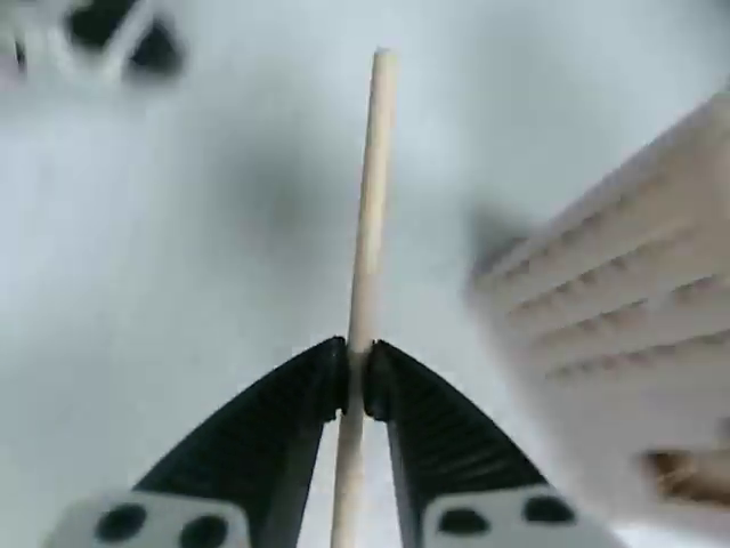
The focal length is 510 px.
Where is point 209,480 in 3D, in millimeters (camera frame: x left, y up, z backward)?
(28, -34, -86)

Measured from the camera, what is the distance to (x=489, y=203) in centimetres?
27.5

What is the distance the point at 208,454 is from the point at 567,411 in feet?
0.589

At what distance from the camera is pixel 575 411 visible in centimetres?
22.3

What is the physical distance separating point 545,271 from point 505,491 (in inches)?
5.49

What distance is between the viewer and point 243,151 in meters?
0.254

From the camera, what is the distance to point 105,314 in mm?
225

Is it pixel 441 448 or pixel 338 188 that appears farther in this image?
pixel 338 188

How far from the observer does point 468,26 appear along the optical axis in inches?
11.56

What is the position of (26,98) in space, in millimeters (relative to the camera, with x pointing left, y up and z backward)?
(163, 82, -240)

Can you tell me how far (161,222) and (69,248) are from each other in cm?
4.0

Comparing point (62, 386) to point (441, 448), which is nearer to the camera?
point (441, 448)

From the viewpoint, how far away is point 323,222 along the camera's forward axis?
0.255 metres

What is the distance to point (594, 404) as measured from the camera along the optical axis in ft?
0.688

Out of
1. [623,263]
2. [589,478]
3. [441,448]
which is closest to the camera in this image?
[441,448]

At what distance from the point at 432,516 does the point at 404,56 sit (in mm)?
257

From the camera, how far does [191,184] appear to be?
0.807 ft
